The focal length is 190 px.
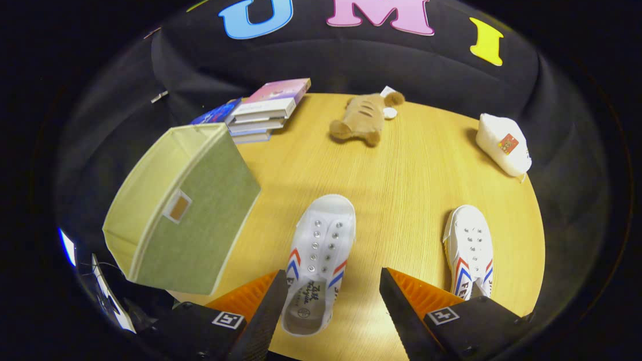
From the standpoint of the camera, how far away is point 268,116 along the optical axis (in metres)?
0.422

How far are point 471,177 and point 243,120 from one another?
1.879ft

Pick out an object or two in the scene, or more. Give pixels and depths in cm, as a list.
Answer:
- plush toy [364,119]: 39.9 cm
- round wooden desk [404,173]: 35.6 cm

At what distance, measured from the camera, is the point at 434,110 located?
539 mm

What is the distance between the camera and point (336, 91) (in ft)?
2.186

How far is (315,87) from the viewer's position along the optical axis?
672mm

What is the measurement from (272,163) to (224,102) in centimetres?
73.7

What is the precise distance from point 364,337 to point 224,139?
1.267ft

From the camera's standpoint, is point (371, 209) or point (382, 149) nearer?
point (371, 209)

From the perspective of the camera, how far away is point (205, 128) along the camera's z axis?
25.7 centimetres

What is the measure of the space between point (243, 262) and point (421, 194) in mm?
350

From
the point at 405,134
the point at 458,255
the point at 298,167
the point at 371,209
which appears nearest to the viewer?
the point at 458,255

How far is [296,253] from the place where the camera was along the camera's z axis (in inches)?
8.71

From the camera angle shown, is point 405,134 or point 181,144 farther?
point 405,134

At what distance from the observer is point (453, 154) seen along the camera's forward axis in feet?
1.260

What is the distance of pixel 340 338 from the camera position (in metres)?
0.169

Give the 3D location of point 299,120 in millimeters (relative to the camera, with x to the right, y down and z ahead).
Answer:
(-66, -203, 529)

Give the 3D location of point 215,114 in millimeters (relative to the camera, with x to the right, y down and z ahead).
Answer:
(-364, -267, 544)
